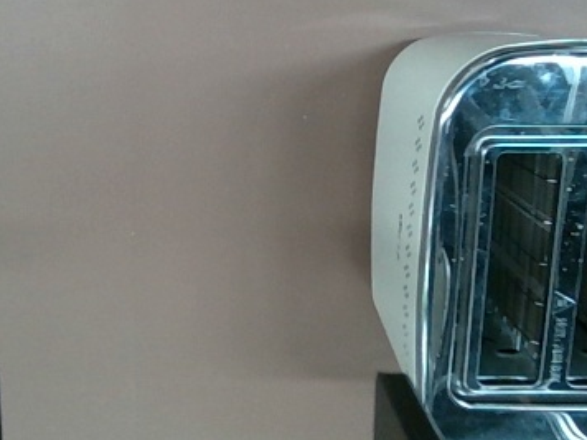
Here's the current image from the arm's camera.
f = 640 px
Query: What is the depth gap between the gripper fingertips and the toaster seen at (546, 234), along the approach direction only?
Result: Approximately 19.1 cm
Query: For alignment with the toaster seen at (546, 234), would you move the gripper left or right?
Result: Right
